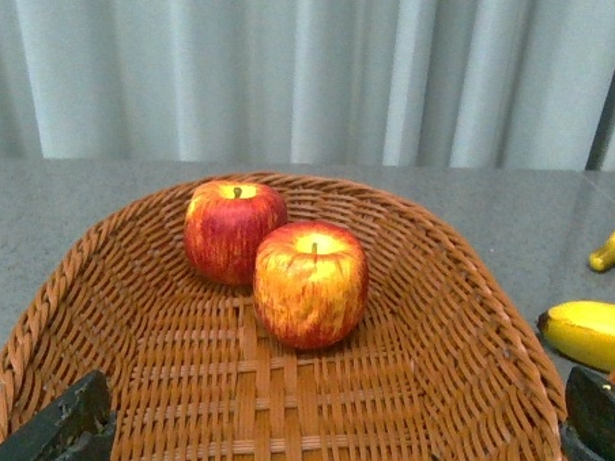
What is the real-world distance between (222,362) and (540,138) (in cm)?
51.2

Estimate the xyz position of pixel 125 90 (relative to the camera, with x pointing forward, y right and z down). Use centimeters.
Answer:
(64.7, -21.7, -16.7)

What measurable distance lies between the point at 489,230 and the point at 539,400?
30.9 cm

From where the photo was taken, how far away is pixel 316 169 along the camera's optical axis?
65.4 cm

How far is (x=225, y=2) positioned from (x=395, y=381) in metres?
0.463

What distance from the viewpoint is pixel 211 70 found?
0.618 m

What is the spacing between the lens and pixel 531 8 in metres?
0.610

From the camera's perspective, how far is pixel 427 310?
32.8 centimetres

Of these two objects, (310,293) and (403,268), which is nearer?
(310,293)

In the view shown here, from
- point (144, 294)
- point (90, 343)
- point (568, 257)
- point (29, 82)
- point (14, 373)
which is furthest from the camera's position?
point (29, 82)

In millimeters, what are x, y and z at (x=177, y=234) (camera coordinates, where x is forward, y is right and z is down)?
(391, -95, 3)

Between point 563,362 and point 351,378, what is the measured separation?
0.459ft

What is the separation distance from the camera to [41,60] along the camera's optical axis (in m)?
0.595

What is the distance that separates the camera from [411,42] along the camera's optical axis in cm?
59.6

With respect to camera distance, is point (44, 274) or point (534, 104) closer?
point (44, 274)

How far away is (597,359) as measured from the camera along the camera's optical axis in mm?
332

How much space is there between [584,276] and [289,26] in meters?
0.389

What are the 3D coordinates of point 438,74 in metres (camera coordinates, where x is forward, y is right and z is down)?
(0.638, 0.149, -0.178)

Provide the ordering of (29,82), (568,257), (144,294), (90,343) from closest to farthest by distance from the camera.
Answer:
1. (90,343)
2. (144,294)
3. (568,257)
4. (29,82)

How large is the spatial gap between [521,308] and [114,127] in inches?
19.78

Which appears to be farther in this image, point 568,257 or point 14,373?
point 568,257

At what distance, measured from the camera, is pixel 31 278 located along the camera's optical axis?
407 mm

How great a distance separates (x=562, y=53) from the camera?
24.30 inches
